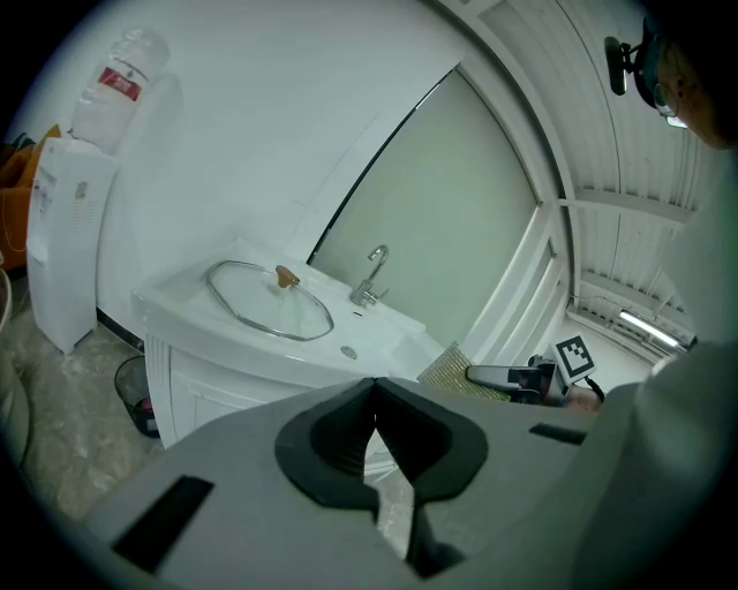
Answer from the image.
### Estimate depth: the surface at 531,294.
71.4 inches.

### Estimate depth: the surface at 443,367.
9.9 inches.

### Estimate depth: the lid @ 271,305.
13.6 inches.

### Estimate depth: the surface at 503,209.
46.8 inches.

